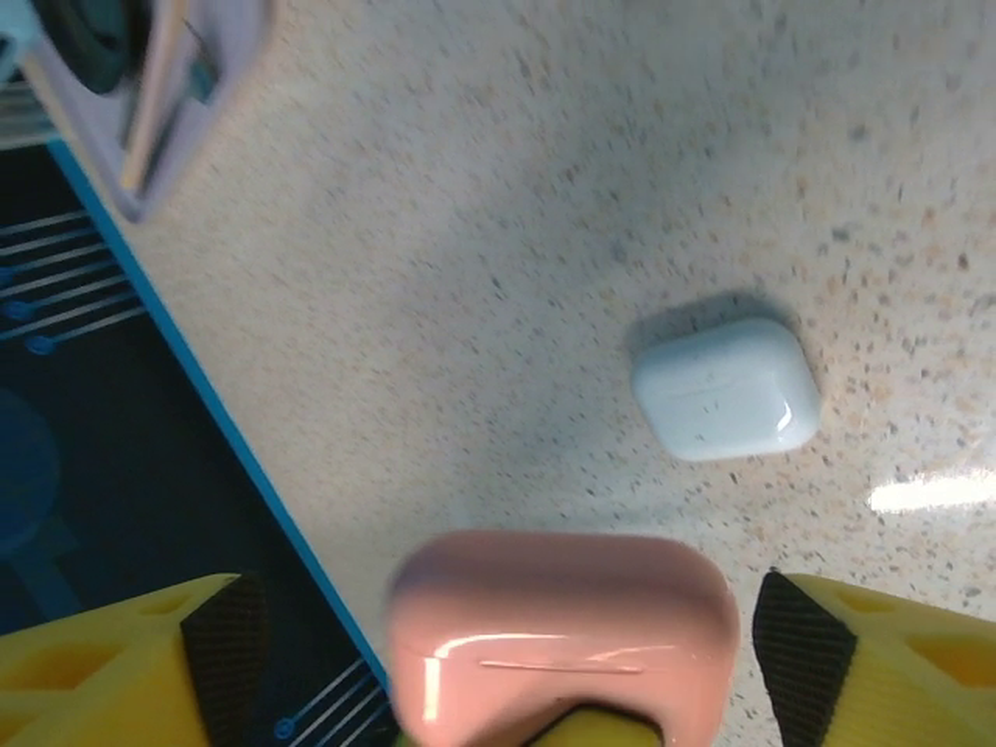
What's the camera's distance to the salmon-pink charging case @ (517, 629) in inches? Round it. Just the number.
Answer: 4
